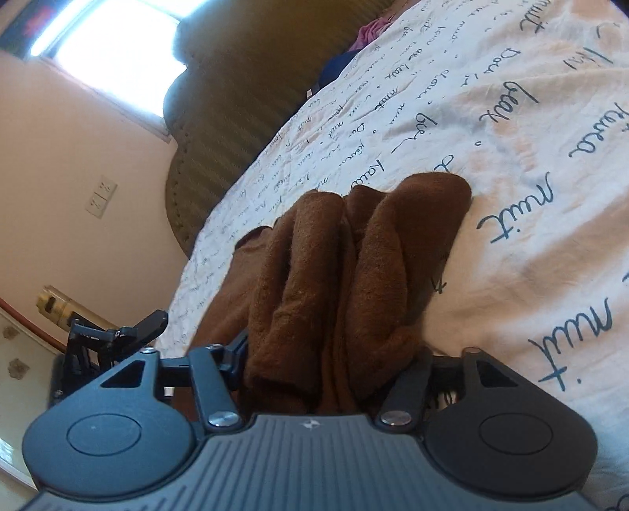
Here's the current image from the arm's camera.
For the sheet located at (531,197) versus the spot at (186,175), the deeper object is the spot at (186,175).
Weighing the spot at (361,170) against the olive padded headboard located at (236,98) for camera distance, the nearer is the spot at (361,170).
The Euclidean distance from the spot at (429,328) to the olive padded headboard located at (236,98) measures 1308 mm.
